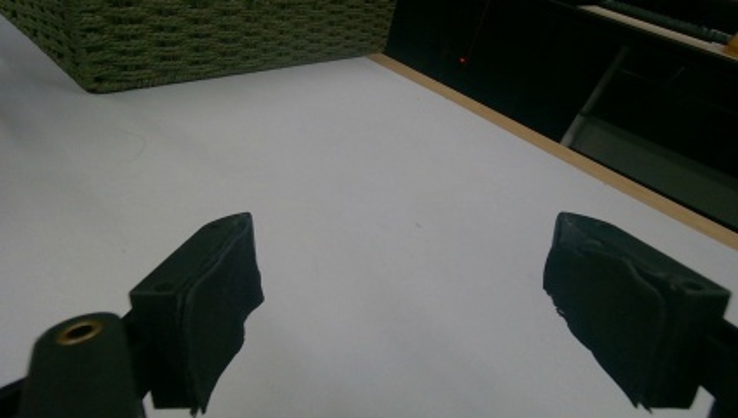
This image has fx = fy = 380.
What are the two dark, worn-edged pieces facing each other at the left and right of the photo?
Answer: They are the gripper's fingers.
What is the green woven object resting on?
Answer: a white tabletop
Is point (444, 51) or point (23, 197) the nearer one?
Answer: point (23, 197)
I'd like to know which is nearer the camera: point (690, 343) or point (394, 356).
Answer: point (690, 343)
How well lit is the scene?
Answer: rather dim
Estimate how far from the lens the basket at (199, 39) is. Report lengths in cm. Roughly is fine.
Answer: 33
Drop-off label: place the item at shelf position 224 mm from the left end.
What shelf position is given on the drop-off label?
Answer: The label gives a shelf position of 224 mm from the left end.
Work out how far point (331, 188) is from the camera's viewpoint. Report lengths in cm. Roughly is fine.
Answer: 27
